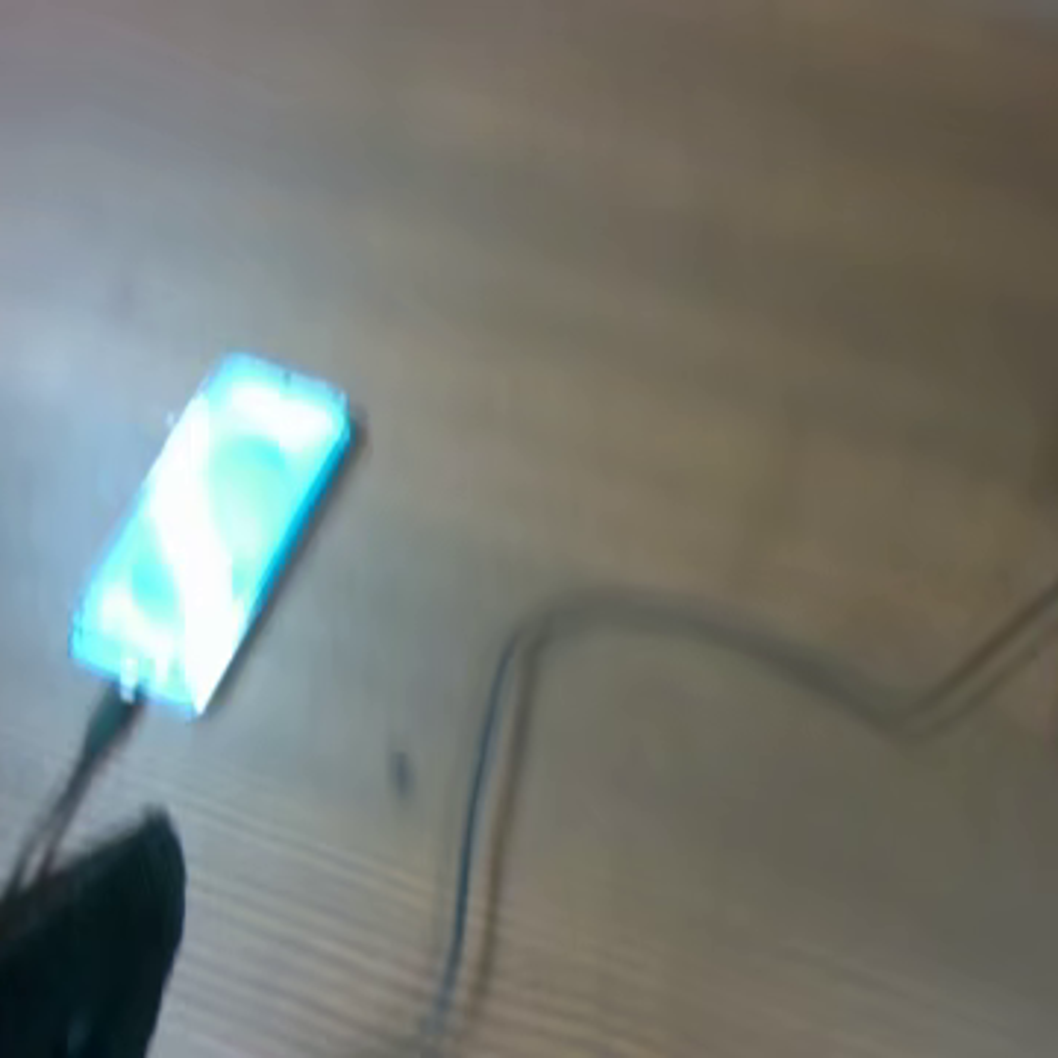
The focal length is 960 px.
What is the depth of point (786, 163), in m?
0.50
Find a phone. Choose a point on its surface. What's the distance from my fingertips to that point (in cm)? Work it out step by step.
Where the fingertips would meet: at (644, 876), depth ~ 9.5 cm
Phone: at (233, 486), depth ~ 42.5 cm
Ahead = object depth - fingertip depth = 42.5 - 9.5 = 33.0 cm
Right of the fingertips ~ -18.4 cm
Down from the fingertips ~ -5.3 cm
Straight-line distance = sqrt(ahead**2 + right**2 + down**2) = sqrt(33.0**2 + (-18.4)**2 + (-5.3)**2) = 38.2 cm
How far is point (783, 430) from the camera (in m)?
0.44
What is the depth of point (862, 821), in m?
0.38
